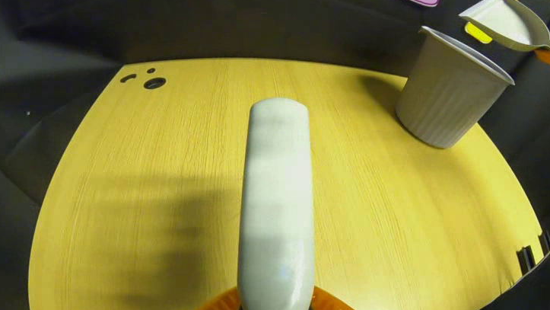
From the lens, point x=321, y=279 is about 24.8 cm away.
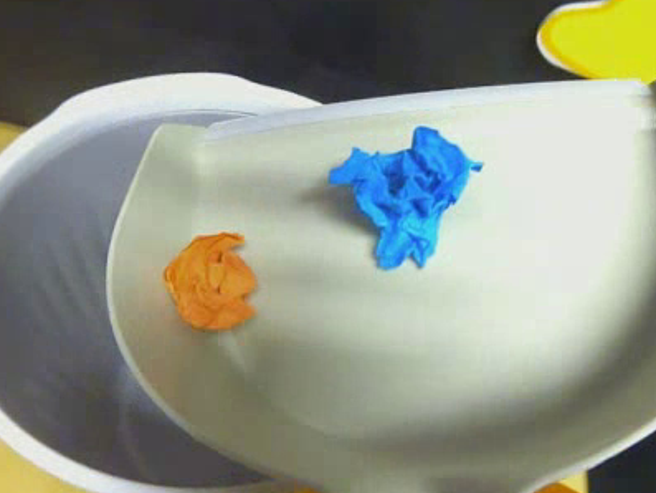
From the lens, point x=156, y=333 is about 15.9 cm away.
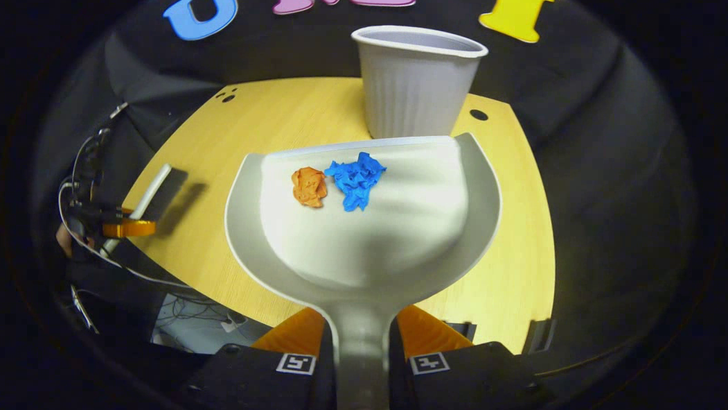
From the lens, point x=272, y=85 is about 33.3 cm away.
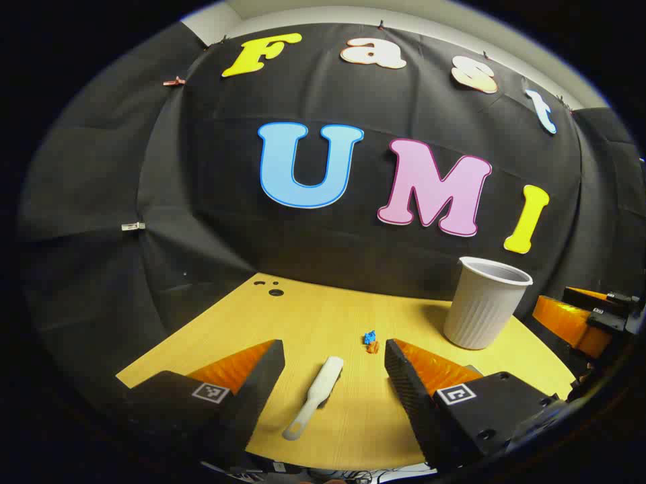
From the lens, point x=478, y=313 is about 37.5 cm away.
